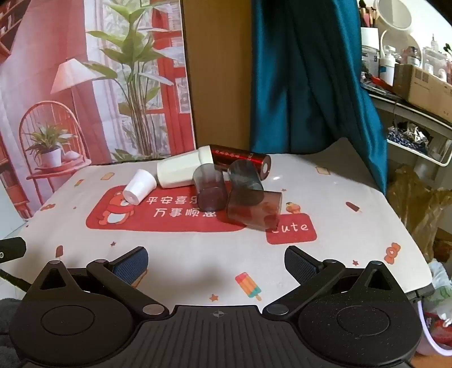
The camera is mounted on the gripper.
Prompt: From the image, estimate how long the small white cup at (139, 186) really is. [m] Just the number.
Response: 0.084

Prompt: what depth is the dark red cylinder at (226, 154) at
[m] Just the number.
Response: 0.536

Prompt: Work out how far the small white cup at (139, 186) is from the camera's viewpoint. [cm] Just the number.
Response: 44.7

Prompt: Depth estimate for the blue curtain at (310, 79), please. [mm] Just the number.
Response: 441

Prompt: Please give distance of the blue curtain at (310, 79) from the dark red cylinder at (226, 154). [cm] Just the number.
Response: 30.2

